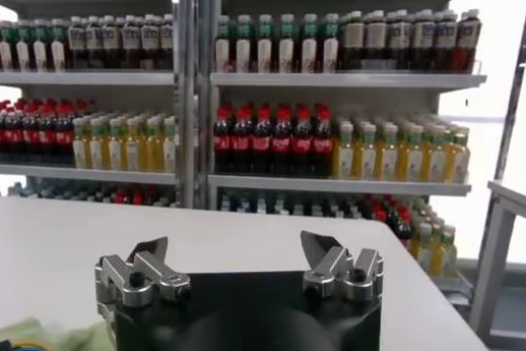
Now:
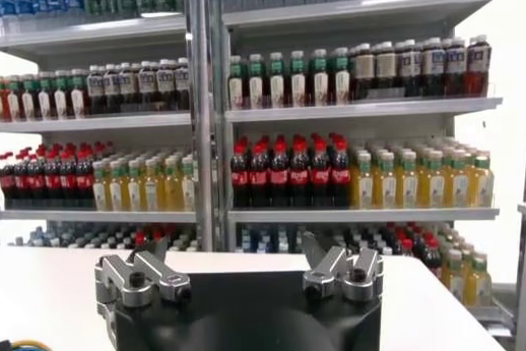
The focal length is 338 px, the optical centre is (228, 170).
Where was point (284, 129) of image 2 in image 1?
[269, 95]
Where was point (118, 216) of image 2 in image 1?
[98, 174]
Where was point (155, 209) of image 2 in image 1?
[136, 169]
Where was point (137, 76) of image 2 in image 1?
[121, 31]
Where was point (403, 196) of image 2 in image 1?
[381, 169]
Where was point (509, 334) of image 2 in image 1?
[466, 303]
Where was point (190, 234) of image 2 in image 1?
[170, 197]
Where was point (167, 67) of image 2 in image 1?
[152, 23]
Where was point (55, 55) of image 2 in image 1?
[35, 3]
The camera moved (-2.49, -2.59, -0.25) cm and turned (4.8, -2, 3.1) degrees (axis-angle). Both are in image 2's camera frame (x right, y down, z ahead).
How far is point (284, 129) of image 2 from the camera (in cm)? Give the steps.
Same point in image 1: (269, 95)
Lens distortion: small
With the camera's turn undone = (269, 95) rotated by (-4.8, 2, -3.1) degrees = (277, 122)
Shift in x = 277 - 284 = -7 px, too small to triangulate
Depth by eye ≈ 144.3 cm
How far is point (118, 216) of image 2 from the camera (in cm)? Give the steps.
Same point in image 1: (98, 174)
Lens distortion: small
With the camera's turn undone = (98, 174) rotated by (-4.8, 2, -3.1) degrees = (112, 209)
Shift in y = 209 - 216 = -7 px, too small to triangulate
Depth by eye ≈ 127.2 cm
